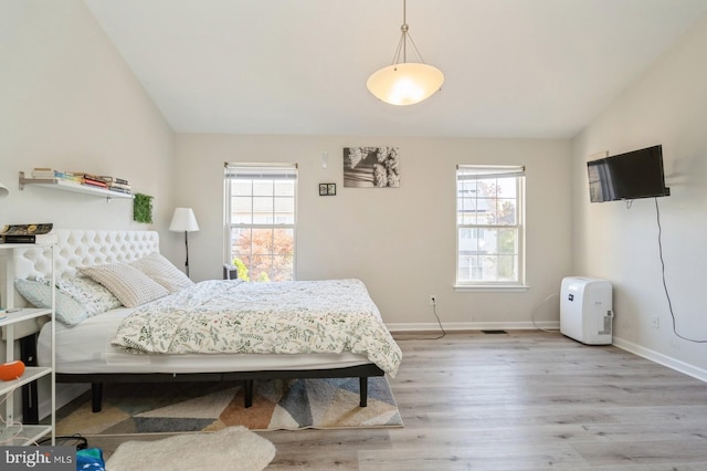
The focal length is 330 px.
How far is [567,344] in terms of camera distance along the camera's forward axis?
3.53 metres

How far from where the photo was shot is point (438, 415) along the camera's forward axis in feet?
6.97

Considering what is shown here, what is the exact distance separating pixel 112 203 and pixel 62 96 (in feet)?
3.05

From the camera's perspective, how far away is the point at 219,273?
13.1 feet

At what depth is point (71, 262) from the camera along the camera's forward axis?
2389 millimetres

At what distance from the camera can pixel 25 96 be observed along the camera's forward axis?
2049 mm

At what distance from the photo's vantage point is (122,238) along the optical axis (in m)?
2.98

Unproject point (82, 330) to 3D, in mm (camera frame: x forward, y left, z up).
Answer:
(2016, 1634, -569)

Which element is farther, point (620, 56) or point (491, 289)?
point (491, 289)

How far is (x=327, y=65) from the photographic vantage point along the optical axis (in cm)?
309

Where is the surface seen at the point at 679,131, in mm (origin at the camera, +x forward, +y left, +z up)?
(2859, -2790, 892)

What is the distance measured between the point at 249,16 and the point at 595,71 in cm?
317

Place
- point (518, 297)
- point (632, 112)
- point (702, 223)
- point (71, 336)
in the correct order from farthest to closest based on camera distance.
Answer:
point (518, 297)
point (632, 112)
point (702, 223)
point (71, 336)

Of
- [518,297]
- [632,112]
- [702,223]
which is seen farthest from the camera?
[518,297]

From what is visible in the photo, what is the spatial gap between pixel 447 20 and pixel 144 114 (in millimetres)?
2976

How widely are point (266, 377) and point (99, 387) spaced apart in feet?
3.63

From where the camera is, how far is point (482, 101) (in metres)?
3.52

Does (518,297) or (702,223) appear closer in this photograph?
(702,223)

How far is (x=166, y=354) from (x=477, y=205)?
3654 mm

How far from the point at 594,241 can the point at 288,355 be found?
3659mm

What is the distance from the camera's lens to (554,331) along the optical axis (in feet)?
13.2

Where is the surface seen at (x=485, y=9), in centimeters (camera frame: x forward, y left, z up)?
(260, -103, 176)
